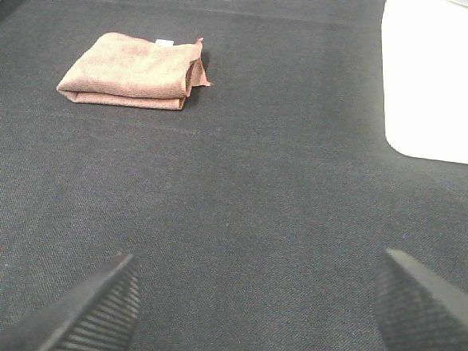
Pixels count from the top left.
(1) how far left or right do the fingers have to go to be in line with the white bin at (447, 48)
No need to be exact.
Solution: 171mm right.
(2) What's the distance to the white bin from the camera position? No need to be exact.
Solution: 348mm.
